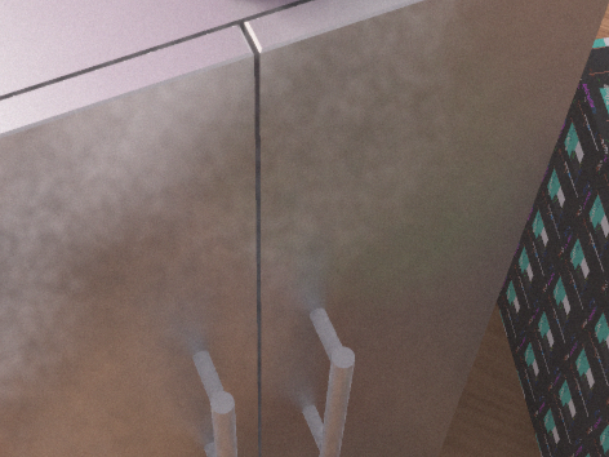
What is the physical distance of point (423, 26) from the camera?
0.416m

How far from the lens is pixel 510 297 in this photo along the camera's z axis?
93.0 centimetres

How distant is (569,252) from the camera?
0.779 meters

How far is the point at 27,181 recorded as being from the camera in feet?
1.299

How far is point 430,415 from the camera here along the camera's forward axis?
79.6 centimetres

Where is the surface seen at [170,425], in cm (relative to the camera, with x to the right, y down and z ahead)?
(-7.0, 10.3, 63.0)

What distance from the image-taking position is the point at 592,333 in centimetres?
75.9

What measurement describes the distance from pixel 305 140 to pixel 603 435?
40.5 centimetres

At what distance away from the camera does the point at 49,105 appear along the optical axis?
0.376m

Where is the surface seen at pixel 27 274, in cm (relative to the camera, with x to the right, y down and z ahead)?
(-10.3, 1.7, 44.5)

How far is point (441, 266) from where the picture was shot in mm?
597

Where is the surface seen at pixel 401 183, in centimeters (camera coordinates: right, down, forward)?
(4.1, -1.9, 50.7)

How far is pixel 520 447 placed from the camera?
91.2cm
